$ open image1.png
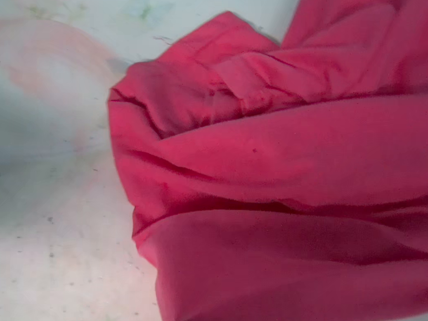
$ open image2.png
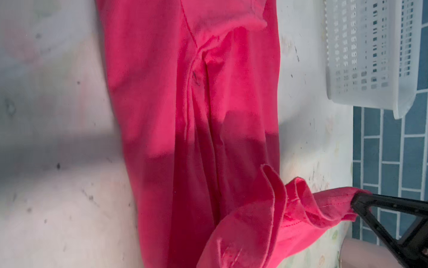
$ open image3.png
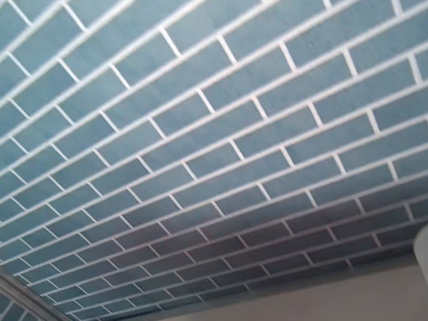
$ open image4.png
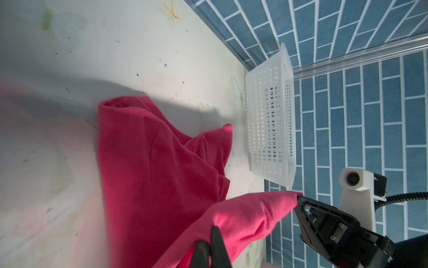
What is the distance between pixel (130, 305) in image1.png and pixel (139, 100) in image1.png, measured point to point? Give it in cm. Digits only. 15.0
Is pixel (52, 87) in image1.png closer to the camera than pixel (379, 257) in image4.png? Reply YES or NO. NO
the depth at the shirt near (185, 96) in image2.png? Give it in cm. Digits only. 16.5
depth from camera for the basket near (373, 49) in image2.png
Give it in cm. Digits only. 33.5
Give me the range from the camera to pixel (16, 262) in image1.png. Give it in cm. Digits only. 19.3
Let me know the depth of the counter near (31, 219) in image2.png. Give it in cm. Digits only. 11.5
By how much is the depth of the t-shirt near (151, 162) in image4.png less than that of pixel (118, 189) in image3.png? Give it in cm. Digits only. 46.8
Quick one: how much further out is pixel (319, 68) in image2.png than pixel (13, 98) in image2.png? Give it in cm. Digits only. 27.5
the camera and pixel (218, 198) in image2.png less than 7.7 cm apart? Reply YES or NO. NO
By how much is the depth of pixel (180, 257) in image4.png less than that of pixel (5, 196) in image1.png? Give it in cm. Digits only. 12.7
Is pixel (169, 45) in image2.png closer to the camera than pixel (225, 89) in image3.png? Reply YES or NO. YES
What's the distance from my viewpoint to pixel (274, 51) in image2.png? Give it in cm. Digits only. 23.7
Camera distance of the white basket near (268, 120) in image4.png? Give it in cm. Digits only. 39.8
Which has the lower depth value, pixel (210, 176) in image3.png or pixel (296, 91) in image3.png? pixel (296, 91) in image3.png
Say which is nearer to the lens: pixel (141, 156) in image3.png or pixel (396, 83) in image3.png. pixel (396, 83) in image3.png
